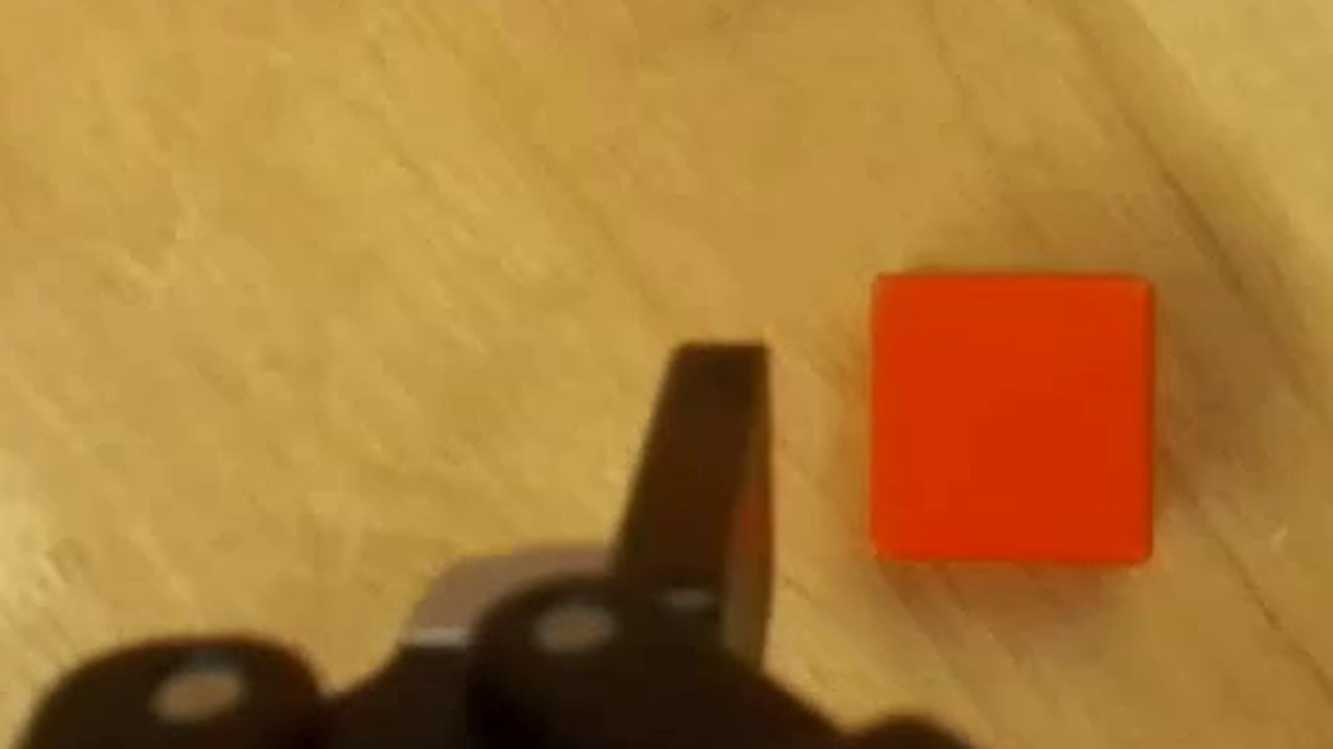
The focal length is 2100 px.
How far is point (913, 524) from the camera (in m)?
0.239
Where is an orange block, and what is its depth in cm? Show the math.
Position in the image: (1005, 347)
Edge pixels: (1009, 560), (1014, 274)
Size in pixels = √((1014 - 1009)² + (560 - 274)²) = 286 px
Real size ≈ 3.2 cm
Distance from the camera = focal length · real size / size in pixels = 2100 · 3.2 / 286 = 23.5 cm
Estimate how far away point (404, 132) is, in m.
0.273
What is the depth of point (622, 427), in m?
0.270
